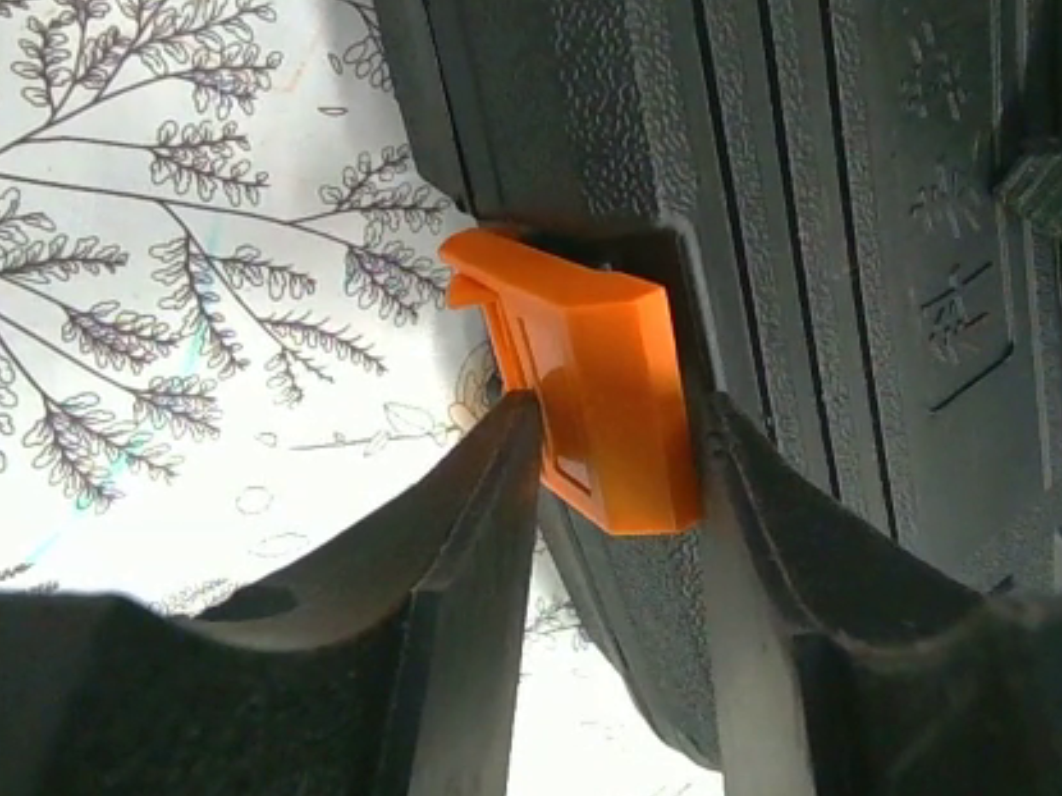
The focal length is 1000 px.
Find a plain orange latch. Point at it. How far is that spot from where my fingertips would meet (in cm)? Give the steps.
Where the fingertips would meet: at (615, 411), depth ≈ 14.9 cm
Plain orange latch: at (579, 336), depth ≈ 13.1 cm
Forward = object depth − fingertip depth = 13.1 − 14.9 = -1.8 cm
Right of the fingertips ≈ -0.4 cm
Down from the fingertips ≈ -1.2 cm
Total distance = √(forward² + right² + down²) = √((-1.8)² + (-0.4)² + (-1.2)²) = 2.2 cm
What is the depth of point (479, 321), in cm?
20.0
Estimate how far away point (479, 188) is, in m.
0.16
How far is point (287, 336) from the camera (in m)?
0.18
